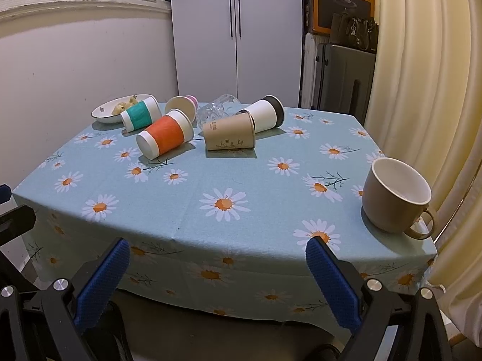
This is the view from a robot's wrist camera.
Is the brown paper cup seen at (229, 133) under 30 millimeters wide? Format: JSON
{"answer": false}
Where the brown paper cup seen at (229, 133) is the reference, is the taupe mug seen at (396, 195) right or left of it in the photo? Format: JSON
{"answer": "right"}
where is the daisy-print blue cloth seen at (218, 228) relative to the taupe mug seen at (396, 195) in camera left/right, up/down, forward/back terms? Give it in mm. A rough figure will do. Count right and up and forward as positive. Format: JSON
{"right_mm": -200, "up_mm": -41, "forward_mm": 77}
